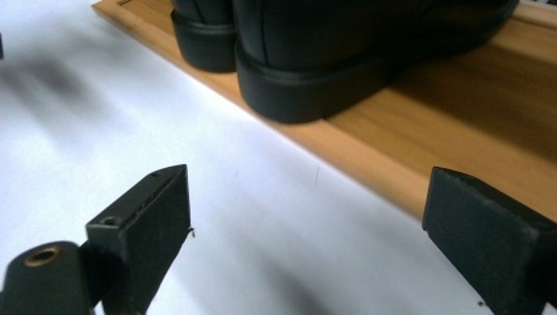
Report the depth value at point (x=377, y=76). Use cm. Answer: It's 19.1cm away.
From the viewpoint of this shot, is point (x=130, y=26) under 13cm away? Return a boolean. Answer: False
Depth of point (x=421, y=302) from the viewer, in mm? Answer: Around 126mm.
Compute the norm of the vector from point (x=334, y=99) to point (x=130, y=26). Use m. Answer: I get 0.227m.
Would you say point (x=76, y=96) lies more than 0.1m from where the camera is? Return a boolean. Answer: True
